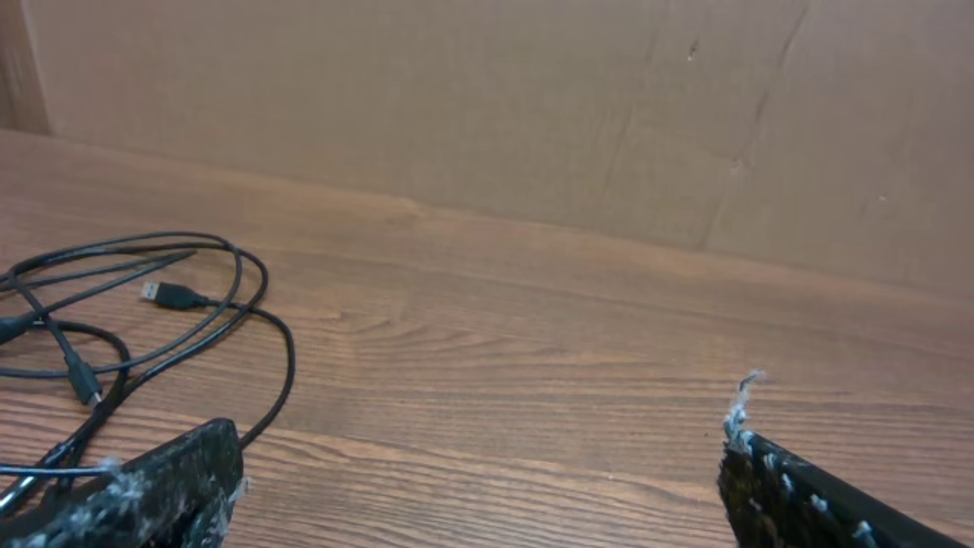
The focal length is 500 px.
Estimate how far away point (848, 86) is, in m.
0.55
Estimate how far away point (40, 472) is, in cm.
23.0
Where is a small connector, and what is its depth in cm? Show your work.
Pixel: (171, 296)
Opposite edges: (142, 290), (205, 302)
Span in pixels = sqrt((205 - 142)^2 + (302 - 290)^2) = 64 px
Real span: about 4.4 cm
Depth = focal length * real span / span in pixels = 500 * 4.4 / 64 = 34.4 cm
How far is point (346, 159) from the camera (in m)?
0.60
